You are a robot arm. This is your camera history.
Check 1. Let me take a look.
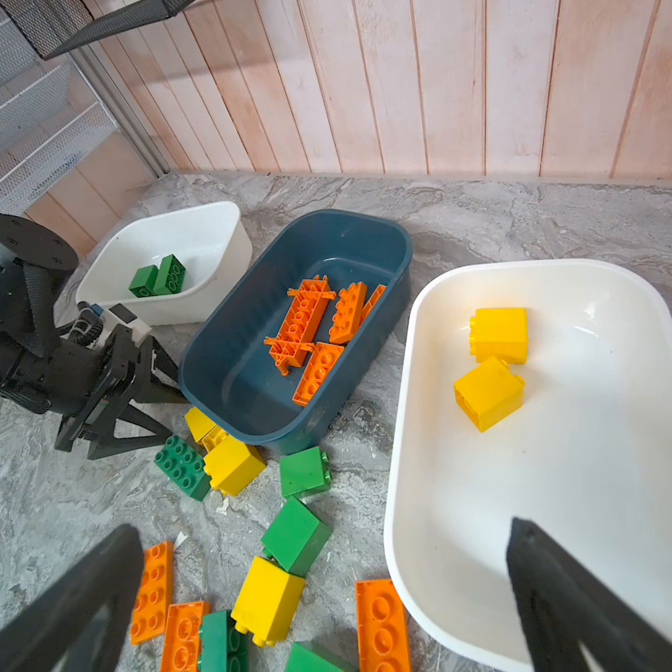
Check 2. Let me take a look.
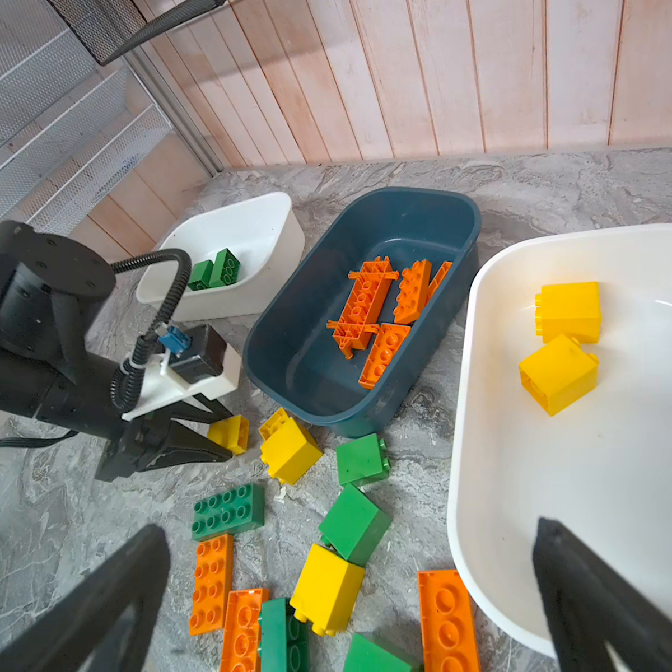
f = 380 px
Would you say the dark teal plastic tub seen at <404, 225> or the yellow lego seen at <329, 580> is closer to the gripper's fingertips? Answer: The yellow lego.
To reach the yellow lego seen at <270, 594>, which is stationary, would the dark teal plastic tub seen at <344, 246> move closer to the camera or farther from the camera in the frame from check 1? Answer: Closer.
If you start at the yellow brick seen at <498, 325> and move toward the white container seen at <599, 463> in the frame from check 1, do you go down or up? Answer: Down.
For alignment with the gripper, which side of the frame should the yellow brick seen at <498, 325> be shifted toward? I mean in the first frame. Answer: Left.
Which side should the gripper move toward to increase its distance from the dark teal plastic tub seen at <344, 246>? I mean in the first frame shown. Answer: Left.
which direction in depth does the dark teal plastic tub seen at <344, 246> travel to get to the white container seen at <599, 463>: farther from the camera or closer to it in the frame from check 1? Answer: Closer.
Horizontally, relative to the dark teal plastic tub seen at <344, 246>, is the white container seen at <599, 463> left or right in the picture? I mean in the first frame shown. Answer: Right.
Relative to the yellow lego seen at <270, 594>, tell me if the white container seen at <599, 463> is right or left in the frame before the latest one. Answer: Right.
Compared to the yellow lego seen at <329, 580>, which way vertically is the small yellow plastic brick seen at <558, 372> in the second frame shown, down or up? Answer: Up.
